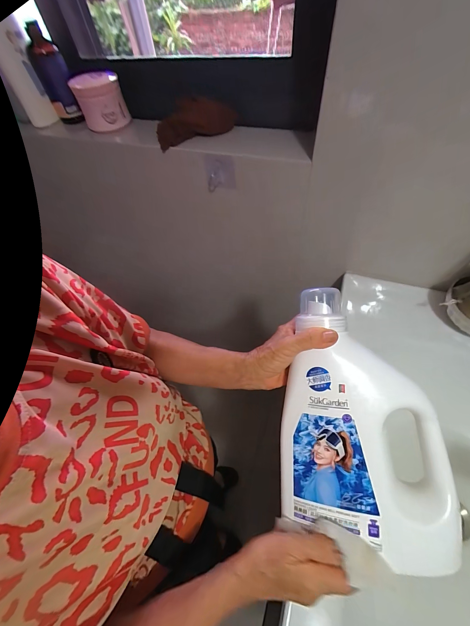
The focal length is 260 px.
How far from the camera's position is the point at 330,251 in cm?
61.8

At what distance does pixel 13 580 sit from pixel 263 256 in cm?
64.4

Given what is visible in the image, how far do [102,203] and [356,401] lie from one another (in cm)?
72.1

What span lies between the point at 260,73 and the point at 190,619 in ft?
2.537

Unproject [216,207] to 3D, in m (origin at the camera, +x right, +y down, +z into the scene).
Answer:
(-0.044, -0.251, 0.623)

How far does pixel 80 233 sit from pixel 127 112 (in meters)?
0.323

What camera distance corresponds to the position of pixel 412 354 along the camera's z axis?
1.707 ft

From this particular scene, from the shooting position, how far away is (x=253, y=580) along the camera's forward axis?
25.2cm

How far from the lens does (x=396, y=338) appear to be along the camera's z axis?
538mm

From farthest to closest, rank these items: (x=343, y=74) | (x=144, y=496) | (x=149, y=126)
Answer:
(x=149, y=126), (x=343, y=74), (x=144, y=496)

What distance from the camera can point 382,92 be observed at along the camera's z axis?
0.395 m

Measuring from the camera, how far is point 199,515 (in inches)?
14.32

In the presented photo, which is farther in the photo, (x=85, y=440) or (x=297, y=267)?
(x=297, y=267)

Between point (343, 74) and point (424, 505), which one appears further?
point (343, 74)

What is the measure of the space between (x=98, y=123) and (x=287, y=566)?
2.740 ft

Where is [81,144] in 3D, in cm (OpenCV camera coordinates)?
(-36.8, -40.6, 63.0)

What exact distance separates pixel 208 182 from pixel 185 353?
0.393 meters

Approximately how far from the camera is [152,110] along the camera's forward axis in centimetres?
59.7

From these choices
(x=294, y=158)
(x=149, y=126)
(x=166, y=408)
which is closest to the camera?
(x=166, y=408)

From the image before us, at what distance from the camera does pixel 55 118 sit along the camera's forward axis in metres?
0.650

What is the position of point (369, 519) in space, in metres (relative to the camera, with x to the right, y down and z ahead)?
(0.138, 0.214, 0.270)

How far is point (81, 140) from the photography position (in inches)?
24.84

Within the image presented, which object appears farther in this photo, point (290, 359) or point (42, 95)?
point (42, 95)
